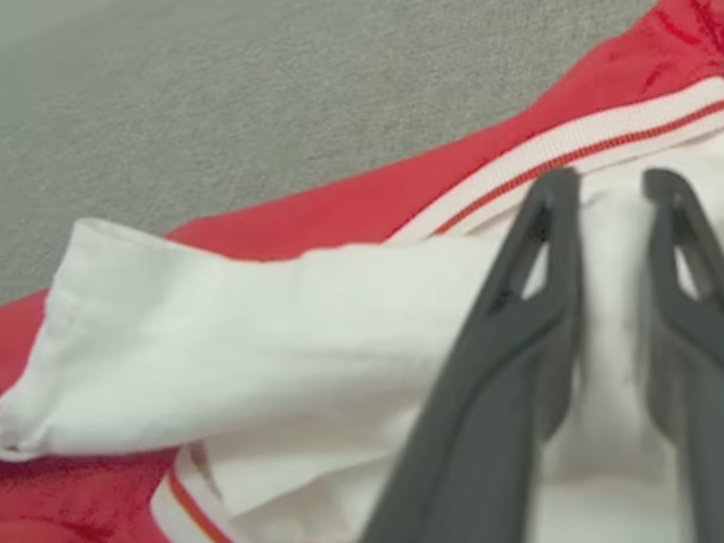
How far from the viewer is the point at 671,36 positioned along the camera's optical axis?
17.0 cm

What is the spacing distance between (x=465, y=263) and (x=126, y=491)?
4.14 inches

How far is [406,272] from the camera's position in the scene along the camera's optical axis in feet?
0.446

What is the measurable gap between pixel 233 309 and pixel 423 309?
0.119 feet

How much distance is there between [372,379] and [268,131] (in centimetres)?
17.3

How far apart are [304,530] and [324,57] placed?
190 mm

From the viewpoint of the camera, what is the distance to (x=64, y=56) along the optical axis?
47.1cm

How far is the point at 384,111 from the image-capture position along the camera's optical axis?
25.7 centimetres

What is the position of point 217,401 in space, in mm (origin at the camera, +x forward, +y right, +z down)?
(148, -22, 20)

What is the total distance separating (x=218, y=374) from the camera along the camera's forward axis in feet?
0.488

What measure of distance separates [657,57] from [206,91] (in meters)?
0.211

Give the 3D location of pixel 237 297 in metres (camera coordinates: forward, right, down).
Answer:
(0.152, -0.020, 0.004)

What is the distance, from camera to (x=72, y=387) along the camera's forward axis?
0.539 ft

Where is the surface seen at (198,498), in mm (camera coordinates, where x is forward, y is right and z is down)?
(172, -28, 41)

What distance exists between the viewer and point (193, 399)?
150mm

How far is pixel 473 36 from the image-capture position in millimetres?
254

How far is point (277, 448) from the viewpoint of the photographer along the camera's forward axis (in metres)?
0.152
